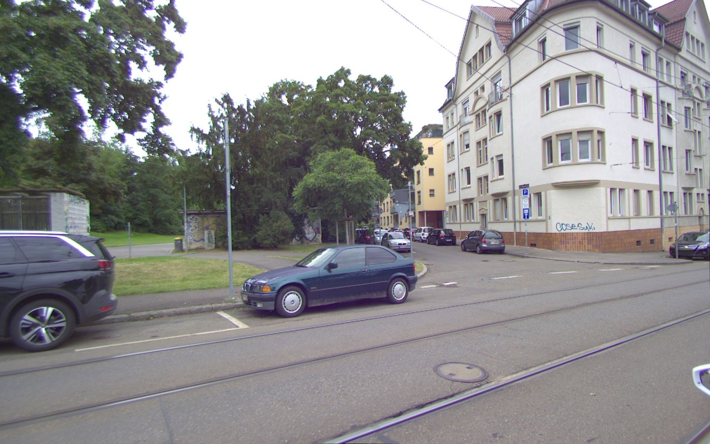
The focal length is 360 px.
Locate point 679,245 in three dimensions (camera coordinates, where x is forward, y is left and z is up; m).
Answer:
(21.32, -18.81, -1.16)

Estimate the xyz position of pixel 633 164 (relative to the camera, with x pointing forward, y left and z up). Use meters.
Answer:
(24.93, -18.86, 3.96)

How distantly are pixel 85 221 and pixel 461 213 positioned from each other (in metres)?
30.5

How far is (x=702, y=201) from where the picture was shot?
32694 millimetres

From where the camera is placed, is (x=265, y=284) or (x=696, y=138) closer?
(x=265, y=284)

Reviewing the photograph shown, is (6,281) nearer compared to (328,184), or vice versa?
(6,281)

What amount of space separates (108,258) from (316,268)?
362 centimetres

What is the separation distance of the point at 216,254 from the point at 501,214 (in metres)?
22.4

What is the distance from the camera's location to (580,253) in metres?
19.8

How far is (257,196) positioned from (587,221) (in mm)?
20474

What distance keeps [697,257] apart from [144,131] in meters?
26.7

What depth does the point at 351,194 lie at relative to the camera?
1452 centimetres

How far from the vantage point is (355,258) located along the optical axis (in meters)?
8.62

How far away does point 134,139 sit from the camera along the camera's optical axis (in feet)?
38.4

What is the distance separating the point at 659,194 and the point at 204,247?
3289 centimetres

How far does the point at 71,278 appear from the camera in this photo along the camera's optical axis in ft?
17.4

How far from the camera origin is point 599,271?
43.5 ft

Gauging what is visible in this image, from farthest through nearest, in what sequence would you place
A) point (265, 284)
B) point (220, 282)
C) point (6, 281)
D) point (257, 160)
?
point (257, 160) > point (220, 282) > point (265, 284) > point (6, 281)

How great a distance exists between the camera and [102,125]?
36.7 ft

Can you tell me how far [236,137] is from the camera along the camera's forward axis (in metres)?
24.5

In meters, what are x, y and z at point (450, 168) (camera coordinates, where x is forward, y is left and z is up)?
(39.20, -10.00, 5.78)

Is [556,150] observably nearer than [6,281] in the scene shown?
No

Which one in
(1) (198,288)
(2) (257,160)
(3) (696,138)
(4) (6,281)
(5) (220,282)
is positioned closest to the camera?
(4) (6,281)
